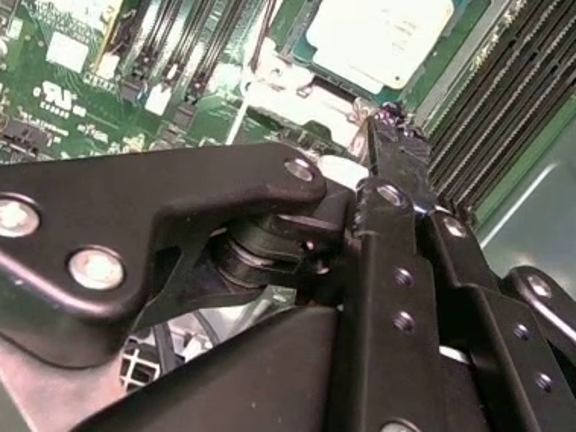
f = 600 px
Taking depth into account, what's the distance between the surface at column 573, row 344 and the surface at column 465, row 76, in inches?
=> 5.6 inches
Taking depth into account, what's the distance between the surface at column 295, row 90 and the surface at column 499, row 184, in inches?
=> 3.8 inches
Taking depth into account, what's the distance between the surface at column 49, row 46 and the surface at column 257, row 171, in inches?
=> 6.2 inches
is the surface at column 523, row 64 further away than 20 inches from cam
True or false?
=> false
What is the depth value of the surface at column 465, row 76, in inches?
=> 8.8 inches
What's the depth of the surface at column 49, row 46 in this frame, in inches?
=> 9.0 inches
Which has more distance from the camera: the surface at column 499, row 184 or the surface at column 257, row 171?
=> the surface at column 499, row 184
